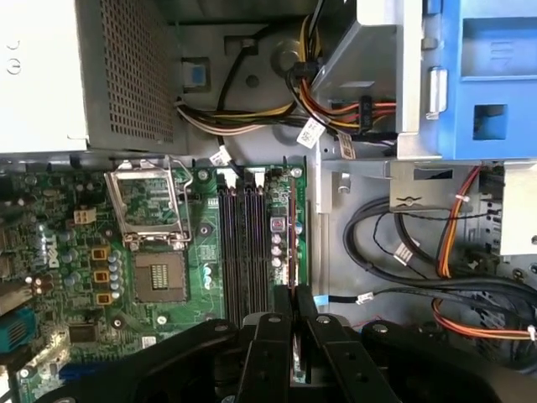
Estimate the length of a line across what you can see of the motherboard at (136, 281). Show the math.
Physical size ≈ 23.2 cm
Opposite edges: (15, 288), (307, 273)
Apparent size = √((307 − 15)² + (288 − 273)²) = 292 px
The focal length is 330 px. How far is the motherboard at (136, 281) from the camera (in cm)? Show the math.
Depth = focal length × physical size / apparent size = 330 × 23.2 / 292 = 26.2 cm
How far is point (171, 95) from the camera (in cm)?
22.2
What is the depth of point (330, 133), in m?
0.249
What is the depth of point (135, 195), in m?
0.257
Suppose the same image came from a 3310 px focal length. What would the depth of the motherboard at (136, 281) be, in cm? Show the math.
Depth = focal length × physical size / apparent size = 3310 × 23.2 / 292 = 263.0 cm
